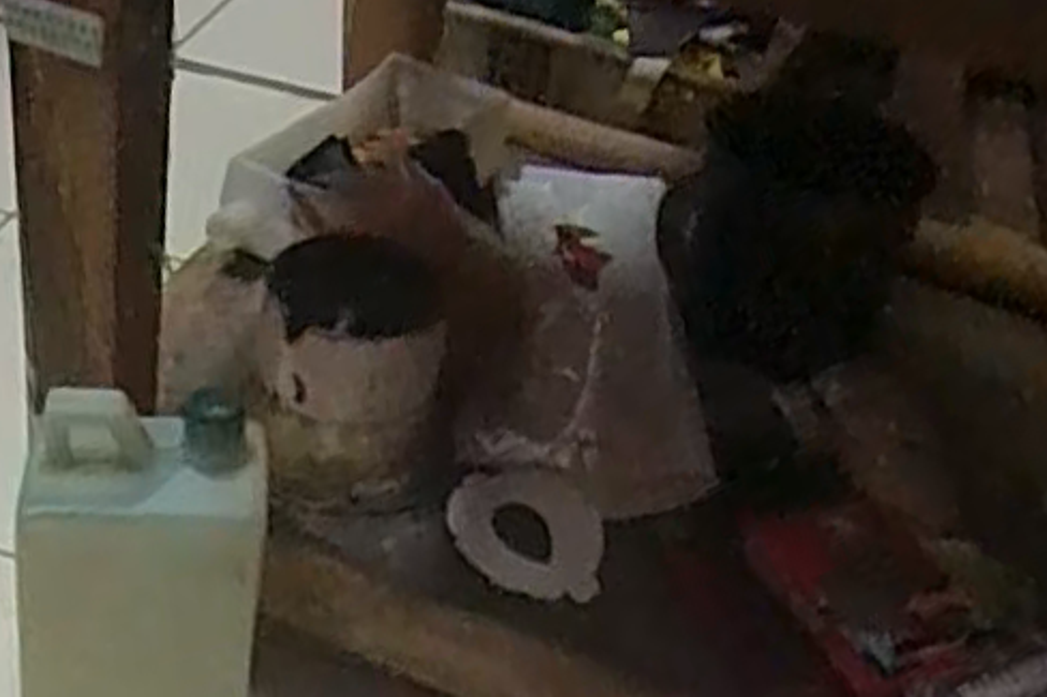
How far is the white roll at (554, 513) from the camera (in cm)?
59.8
